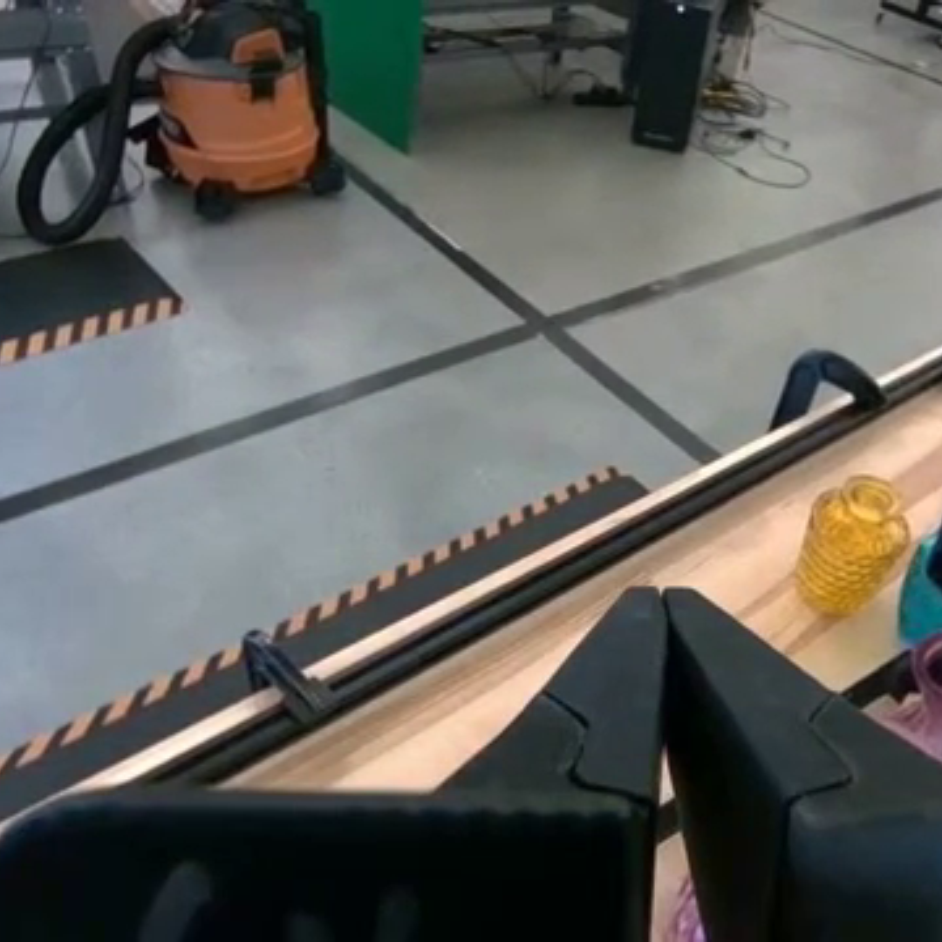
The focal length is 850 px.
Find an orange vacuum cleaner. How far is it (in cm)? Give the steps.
Location: (234, 139)
Edge pixels: (40, 136), (325, 90)
Size in the image = √((325 - 40)² + (136 - 90)²) = 289 px
True size ≈ 87.3 cm
Depth = focal length · true size / size in the image = 850 · 87.3 / 289 = 256.8 cm
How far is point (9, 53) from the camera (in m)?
2.40
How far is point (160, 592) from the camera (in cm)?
163.2
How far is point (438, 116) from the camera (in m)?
3.66
